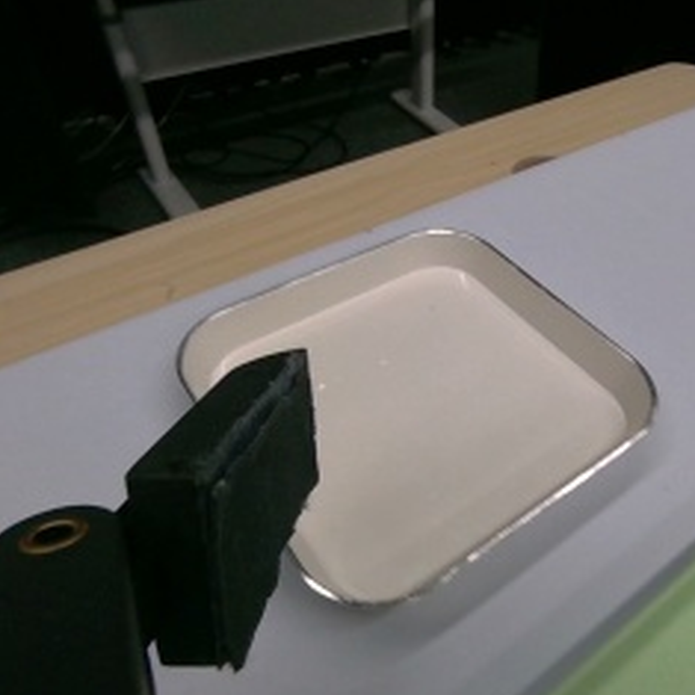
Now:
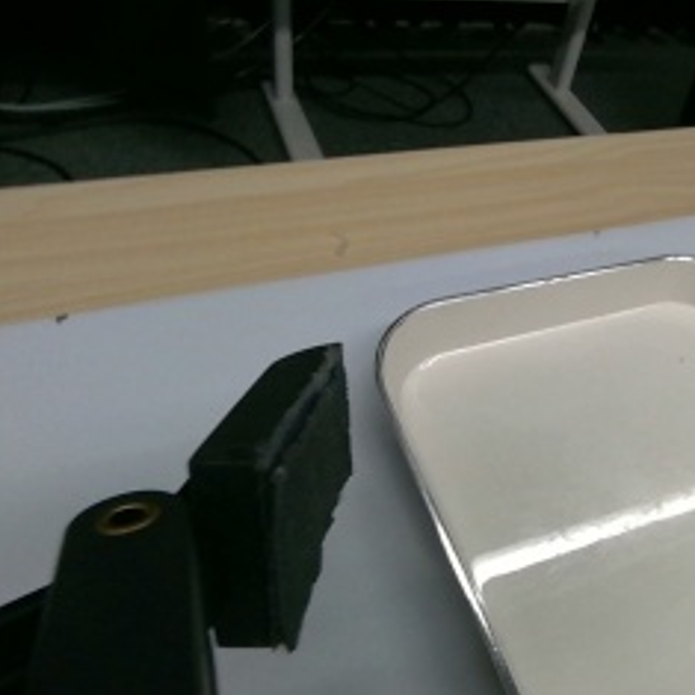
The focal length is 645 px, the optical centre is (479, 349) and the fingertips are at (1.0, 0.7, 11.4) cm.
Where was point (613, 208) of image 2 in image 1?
[398, 206]
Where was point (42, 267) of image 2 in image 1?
out of view
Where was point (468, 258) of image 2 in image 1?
[261, 274]
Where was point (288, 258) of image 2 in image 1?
[126, 311]
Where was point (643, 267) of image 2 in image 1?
[389, 247]
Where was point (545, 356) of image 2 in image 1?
[324, 331]
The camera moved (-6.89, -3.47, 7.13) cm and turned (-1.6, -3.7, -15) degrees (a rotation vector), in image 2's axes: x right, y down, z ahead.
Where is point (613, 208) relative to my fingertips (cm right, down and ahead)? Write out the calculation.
In image 1: (398, 206)
Lens distortion: small
Without the rotation = (398, 206) rotated by (1.6, 3.7, 15) degrees = (481, 177)
Parallax in x = 481 - 613 = -132 px
Pixels from centre = 481 - 479 = 2 px
Depth = (focal length * move right - pixels from centre * move ahead) / parallax = (645 * (-6.89) - 2 * 7.13) / (-132) = (-4444.05 - 14.26) / (-132) = -4458.31 / (-132) = 33.8 cm
Right of the camera = (x - centre x) * depth / focal length = (613 - 479) * 33.8 / 645 = 7.0 cm
Down from the camera = (y - centre y) * depth / focal length = (208 - 349) * 33.8 / 645 = -7.4 cm
From the fingertips = (right, down, depth) - fingertips = (7.0, -7.4, 33.8) - (1.0, 0.7, 11.4) = (6.0, -8.1, 22.4) cm
Would closing now pinch that exact spot? no
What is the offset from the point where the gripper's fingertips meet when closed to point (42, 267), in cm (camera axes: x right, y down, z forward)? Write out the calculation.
In image 1: out of view, so can't triangulate
Depth by eye ≈ 23.5 cm
Right of the camera ≈ -16.1 cm
Down from the camera ≈ -3.0 cm
From the fingertips = (right, down, depth) - fingertips = (-16.1, -3.0, 23.5) - (1.0, 0.7, 11.4) = (-17.1, -3.7, 12.1) cm
Would closing now pinch that exact spot? no
